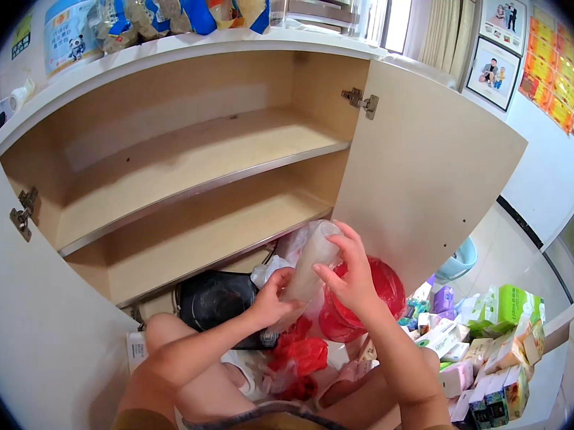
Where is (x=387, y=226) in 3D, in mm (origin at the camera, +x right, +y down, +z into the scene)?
(279, 31, 567)

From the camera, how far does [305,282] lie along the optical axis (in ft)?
1.212

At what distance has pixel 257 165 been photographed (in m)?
0.442

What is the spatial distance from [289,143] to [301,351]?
0.594 m

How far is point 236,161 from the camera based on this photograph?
1.457 ft

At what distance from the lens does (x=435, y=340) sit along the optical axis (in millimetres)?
474

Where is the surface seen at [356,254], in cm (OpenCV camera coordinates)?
(9.6, 5.5, 29.5)

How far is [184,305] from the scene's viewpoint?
0.622 meters

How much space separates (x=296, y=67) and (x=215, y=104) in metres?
0.286

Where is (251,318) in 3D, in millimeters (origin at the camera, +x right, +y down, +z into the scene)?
(-63, 184, 360)

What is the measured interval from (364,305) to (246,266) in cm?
57.8

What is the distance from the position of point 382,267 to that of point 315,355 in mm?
353

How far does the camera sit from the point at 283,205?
0.709 m

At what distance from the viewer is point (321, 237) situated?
31.4cm

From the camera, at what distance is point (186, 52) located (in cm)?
22.8

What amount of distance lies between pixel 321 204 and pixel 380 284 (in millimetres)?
324

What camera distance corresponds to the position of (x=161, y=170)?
16.14 inches
